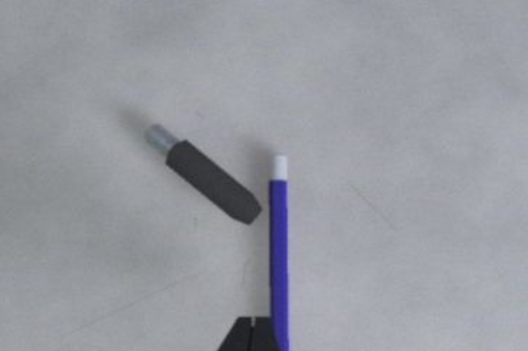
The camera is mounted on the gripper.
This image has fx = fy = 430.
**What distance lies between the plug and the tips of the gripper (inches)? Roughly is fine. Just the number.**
2

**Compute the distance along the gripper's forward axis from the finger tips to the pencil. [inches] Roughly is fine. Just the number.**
1

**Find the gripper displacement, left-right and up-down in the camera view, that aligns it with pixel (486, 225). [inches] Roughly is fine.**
4 to the right and 1 up

